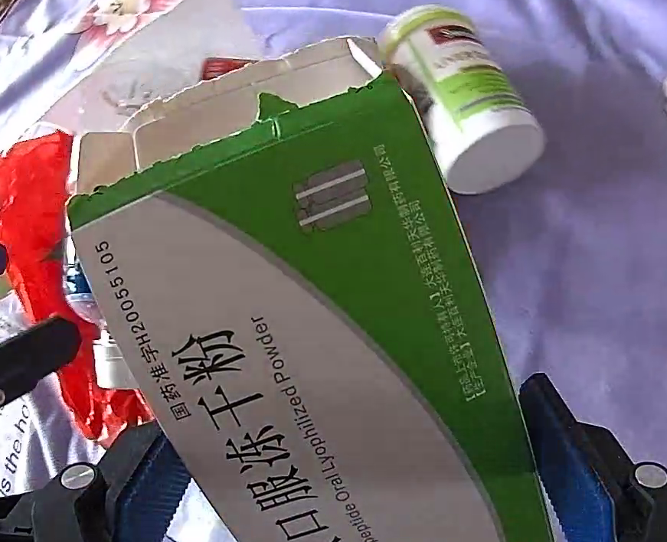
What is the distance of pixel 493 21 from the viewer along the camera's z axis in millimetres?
252

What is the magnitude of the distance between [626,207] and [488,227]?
0.069m

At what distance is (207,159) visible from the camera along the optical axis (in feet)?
0.260

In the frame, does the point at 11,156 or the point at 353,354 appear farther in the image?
the point at 11,156

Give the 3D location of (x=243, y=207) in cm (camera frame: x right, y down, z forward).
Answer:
(-1.6, -1.1, 8.1)

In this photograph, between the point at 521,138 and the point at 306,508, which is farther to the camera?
the point at 521,138

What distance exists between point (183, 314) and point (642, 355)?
7.03 inches

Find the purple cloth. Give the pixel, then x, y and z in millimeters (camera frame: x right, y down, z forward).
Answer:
(641,240), at (140, -13, 182)

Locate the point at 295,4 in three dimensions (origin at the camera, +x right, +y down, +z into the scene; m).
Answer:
(-0.031, -0.197, 0.308)

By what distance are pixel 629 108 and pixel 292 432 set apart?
9.21 inches

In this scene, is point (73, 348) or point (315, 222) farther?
point (73, 348)

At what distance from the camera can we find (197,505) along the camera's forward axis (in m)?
0.199

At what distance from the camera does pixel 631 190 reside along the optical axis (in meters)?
0.191

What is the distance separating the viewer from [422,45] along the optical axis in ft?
0.645

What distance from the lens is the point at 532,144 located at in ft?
0.615

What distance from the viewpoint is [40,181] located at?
0.787 feet

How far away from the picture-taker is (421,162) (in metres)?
0.080

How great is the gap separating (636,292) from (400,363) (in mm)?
148
